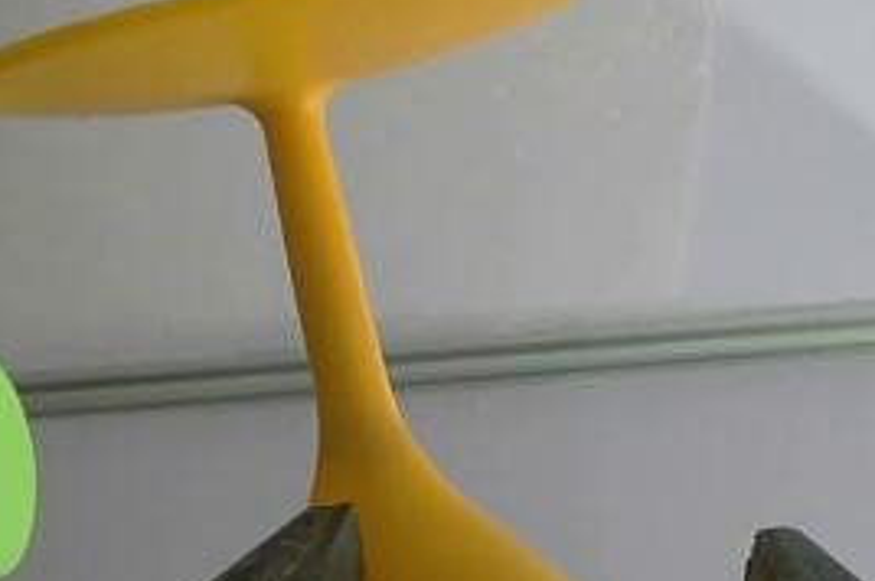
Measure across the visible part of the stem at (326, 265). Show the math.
Real span ~ 4.4 cm
Edge pixels: (295, 99), (362, 452)
Apparent span = sqrt((362 - 295)**2 + (452 - 99)**2) = 359 px
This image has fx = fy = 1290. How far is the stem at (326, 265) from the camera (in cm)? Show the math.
Distance = focal length * real span / apparent span = 1290 * 4.4 / 359 = 15.8 cm
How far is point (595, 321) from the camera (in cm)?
97.3
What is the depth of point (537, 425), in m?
0.97
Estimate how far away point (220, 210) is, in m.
0.81
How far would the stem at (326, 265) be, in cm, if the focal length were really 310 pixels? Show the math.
Distance = focal length * real span / apparent span = 310 * 4.4 / 359 = 3.8 cm
